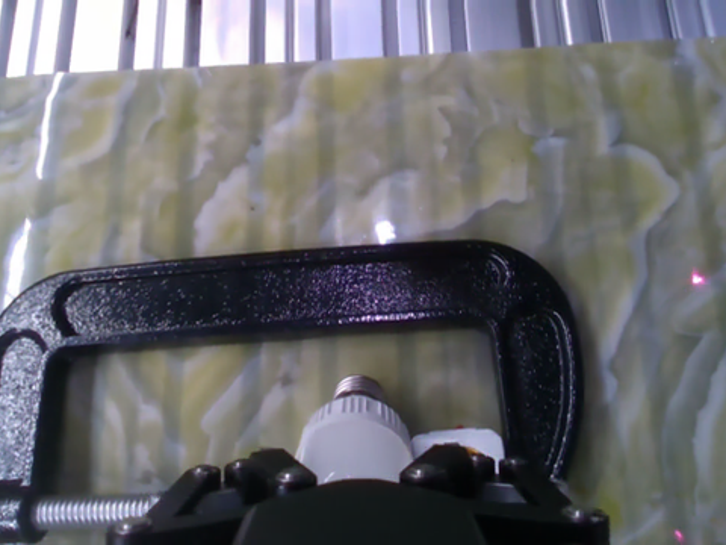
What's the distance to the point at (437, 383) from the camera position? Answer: About 34.1 centimeters
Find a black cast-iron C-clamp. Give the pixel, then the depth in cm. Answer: (260, 288), 34.9 centimeters
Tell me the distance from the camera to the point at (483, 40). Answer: About 39.9 centimeters
